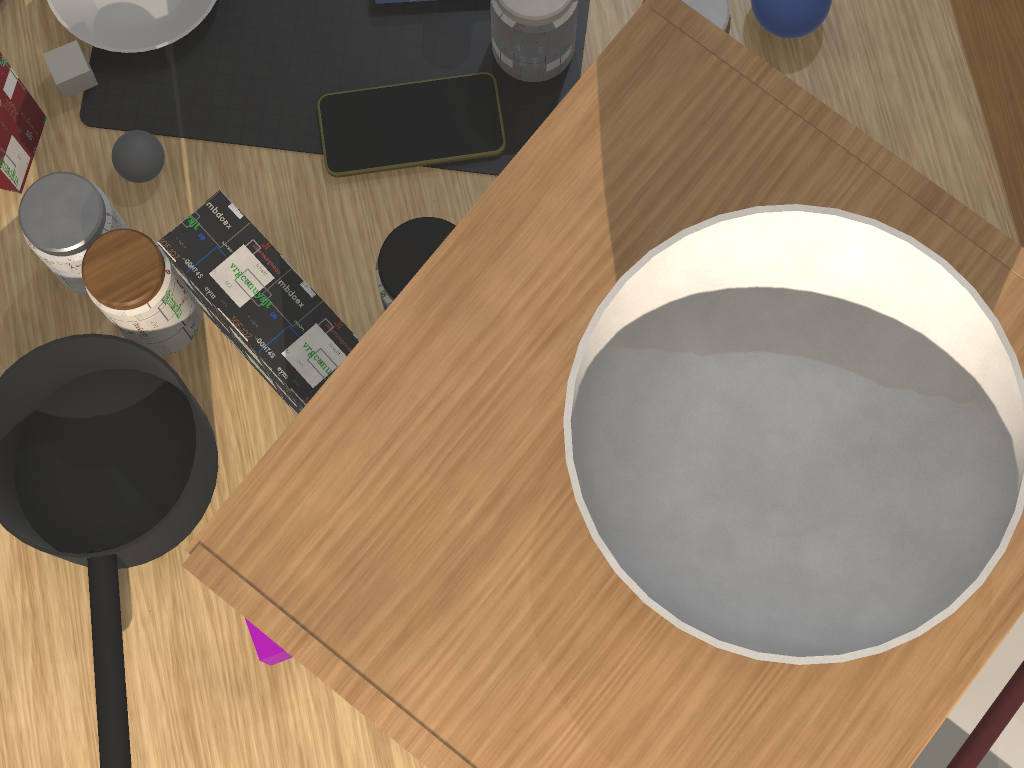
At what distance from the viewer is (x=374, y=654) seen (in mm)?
731

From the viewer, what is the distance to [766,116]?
2.572ft

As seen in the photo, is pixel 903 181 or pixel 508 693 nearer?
pixel 508 693

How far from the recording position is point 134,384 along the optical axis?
1.39 metres

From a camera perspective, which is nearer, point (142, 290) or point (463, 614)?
point (463, 614)

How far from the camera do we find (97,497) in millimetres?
1372

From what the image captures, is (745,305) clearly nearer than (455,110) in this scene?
Yes

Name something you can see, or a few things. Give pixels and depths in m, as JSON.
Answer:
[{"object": "box", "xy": [258, 300], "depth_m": 1.210}, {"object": "bowl", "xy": [797, 434], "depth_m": 0.747}]

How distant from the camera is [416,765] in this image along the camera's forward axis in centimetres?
133.0

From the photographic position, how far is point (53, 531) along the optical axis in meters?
1.37

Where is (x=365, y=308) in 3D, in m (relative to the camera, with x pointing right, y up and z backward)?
(-0.119, 0.061, -1.410)

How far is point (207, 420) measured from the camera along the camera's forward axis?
1373 millimetres

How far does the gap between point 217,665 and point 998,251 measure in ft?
2.56

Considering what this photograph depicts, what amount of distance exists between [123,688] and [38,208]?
1.197 ft

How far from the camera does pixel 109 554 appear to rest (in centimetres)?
127.4

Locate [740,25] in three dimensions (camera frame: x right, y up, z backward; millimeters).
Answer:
(193, 303, -1464)

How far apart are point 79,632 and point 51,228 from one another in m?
0.32

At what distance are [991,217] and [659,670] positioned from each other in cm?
81.4
